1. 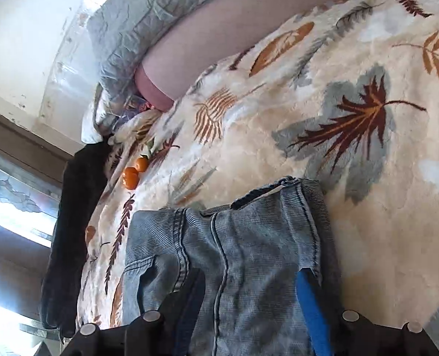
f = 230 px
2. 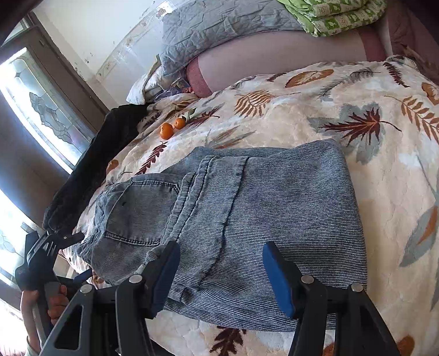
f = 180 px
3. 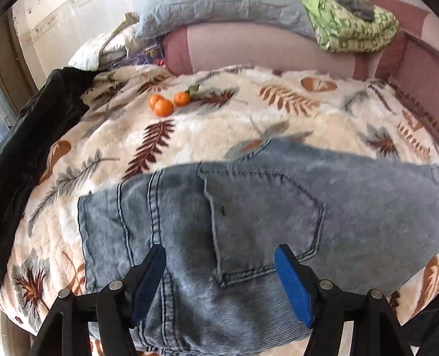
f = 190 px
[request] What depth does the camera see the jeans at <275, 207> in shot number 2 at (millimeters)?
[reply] Looking through the camera, the jeans at <275, 207> in shot number 2 is about 151 millimetres away.
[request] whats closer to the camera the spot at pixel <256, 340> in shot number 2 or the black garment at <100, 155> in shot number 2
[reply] Between the spot at pixel <256, 340> in shot number 2 and the black garment at <100, 155> in shot number 2, the one more in the foreground is the spot at pixel <256, 340> in shot number 2.
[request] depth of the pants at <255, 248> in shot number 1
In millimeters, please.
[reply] In camera coordinates, the pants at <255, 248> in shot number 1 has a depth of 136 millimetres.
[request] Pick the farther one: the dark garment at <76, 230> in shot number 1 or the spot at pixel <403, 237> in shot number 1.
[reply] Comparing the spot at pixel <403, 237> in shot number 1 and the dark garment at <76, 230> in shot number 1, the more distant object is the dark garment at <76, 230> in shot number 1.
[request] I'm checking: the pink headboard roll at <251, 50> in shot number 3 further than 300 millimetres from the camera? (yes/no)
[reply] yes
